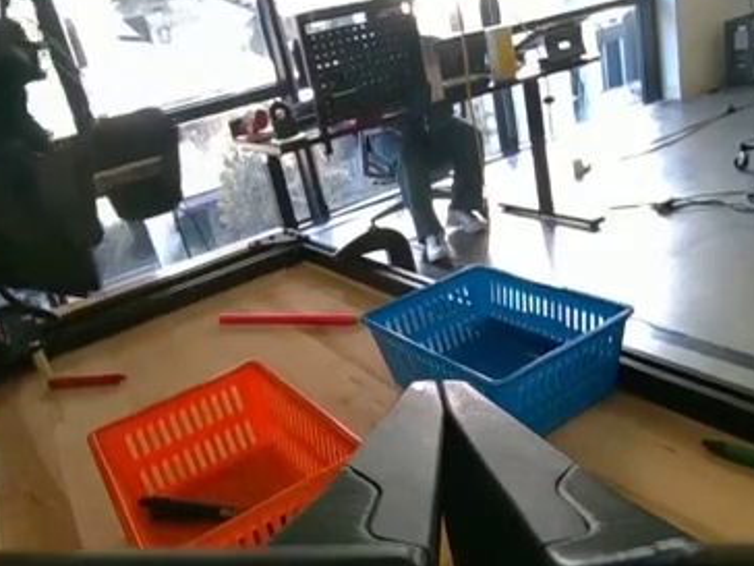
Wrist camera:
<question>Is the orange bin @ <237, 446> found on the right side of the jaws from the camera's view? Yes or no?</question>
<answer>no</answer>
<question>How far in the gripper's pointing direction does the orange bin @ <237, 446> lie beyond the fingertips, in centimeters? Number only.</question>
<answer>28.1</answer>
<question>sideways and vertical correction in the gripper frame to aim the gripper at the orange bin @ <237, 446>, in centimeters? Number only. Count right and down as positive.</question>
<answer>(-10.8, 19.3)</answer>
